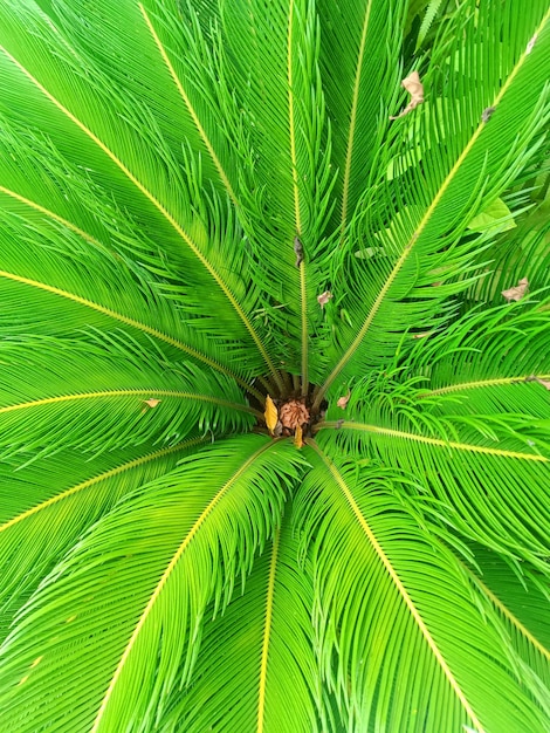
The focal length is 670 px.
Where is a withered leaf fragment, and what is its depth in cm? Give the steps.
Location: (413, 91)
Opposite edges: (404, 116), (417, 72)
Apparent size = √((417 − 404)² + (116 − 72)²) = 46 px
Actual size ≈ 5.5 cm
Depth = focal length × actual size / apparent size = 670 × 5.5 / 46 = 80.1 cm
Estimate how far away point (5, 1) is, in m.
0.86
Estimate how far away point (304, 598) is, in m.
0.80
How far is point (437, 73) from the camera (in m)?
0.77
